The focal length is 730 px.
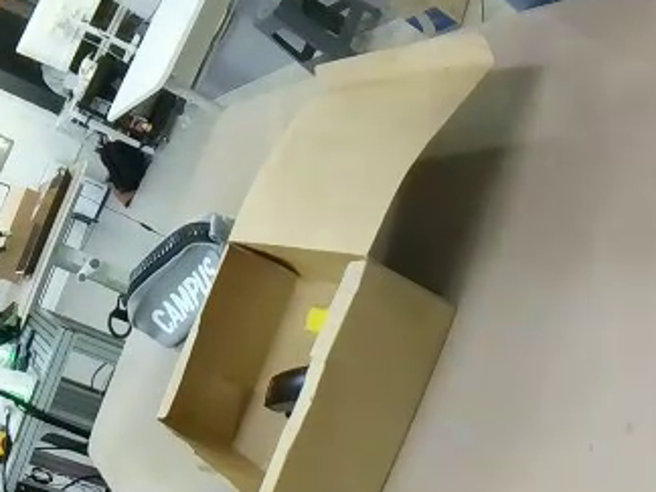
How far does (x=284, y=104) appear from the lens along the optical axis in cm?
95.1

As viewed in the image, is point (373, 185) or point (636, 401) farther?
point (373, 185)

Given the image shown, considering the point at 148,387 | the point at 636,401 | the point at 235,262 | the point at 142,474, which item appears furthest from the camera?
the point at 148,387

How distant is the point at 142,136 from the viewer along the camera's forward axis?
16.318 feet

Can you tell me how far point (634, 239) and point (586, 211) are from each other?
1.85 inches

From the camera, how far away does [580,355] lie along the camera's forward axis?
0.399 meters

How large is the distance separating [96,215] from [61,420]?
3381 millimetres

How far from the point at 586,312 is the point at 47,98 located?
5.980m

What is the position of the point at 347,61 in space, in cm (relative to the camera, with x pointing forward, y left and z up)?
(66.2, -2.0, 17.0)

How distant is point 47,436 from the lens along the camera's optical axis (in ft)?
7.325

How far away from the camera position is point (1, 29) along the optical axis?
18.181 ft

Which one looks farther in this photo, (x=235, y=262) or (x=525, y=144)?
(x=235, y=262)

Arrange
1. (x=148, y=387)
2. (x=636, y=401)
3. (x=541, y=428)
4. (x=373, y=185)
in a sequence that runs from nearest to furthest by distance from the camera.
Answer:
(x=636, y=401) < (x=541, y=428) < (x=373, y=185) < (x=148, y=387)

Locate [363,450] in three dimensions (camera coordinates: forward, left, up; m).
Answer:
(0.475, -0.025, -0.135)

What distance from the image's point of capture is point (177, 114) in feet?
16.198

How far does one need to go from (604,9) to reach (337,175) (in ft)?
0.790

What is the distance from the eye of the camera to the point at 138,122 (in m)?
4.976

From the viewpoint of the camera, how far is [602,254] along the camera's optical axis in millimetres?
416

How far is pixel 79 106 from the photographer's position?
4.658 metres

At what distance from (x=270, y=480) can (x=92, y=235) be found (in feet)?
16.611

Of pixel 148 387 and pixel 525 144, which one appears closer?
pixel 525 144

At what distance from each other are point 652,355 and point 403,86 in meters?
0.299

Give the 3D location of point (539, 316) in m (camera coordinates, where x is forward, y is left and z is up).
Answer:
(0.438, -0.131, -0.041)
